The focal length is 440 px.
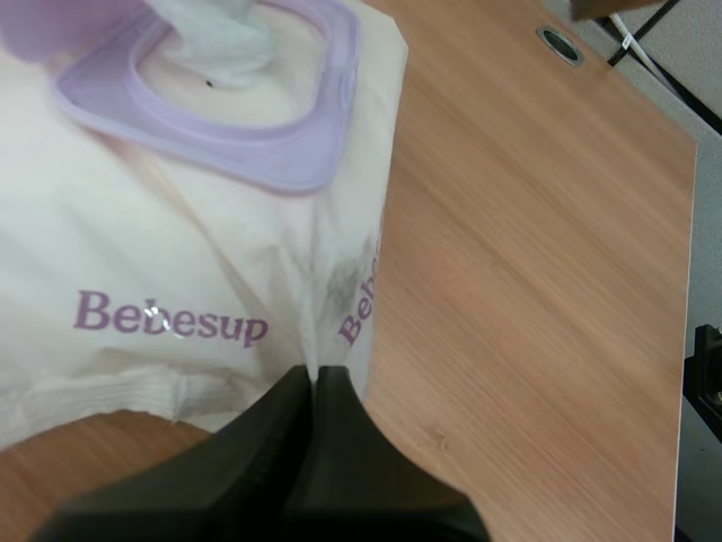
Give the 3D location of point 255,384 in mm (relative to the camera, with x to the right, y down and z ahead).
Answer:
(-32, 32, 123)

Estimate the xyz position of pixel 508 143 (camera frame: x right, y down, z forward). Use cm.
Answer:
(10.8, -9.8, 34.1)

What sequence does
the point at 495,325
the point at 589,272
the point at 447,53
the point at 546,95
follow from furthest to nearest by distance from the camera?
1. the point at 546,95
2. the point at 447,53
3. the point at 589,272
4. the point at 495,325

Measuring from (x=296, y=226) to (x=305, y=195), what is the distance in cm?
1.0

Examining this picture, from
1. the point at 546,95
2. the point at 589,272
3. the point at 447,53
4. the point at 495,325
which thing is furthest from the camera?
the point at 546,95

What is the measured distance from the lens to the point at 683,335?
31.0 centimetres

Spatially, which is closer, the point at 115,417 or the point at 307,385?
the point at 307,385

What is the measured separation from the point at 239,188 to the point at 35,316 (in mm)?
59

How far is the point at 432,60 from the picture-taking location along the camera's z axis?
0.357m

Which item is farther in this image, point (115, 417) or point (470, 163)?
point (470, 163)

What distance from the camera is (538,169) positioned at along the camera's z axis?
34.1cm

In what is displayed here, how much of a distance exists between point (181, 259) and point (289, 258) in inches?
1.08

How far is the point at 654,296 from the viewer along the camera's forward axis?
1.055 ft

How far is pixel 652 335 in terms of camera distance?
0.293 meters

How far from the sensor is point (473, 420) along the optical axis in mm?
193

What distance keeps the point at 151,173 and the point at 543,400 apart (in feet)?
0.652

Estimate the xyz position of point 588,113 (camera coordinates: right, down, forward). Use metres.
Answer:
(0.231, -0.165, 0.458)

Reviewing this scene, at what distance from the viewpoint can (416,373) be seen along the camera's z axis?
192mm

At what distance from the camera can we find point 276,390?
101 millimetres

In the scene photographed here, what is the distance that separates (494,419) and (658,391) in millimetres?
135

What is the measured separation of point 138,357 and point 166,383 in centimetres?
1.2

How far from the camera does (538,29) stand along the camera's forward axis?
0.532m

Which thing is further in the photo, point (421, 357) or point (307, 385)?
point (421, 357)
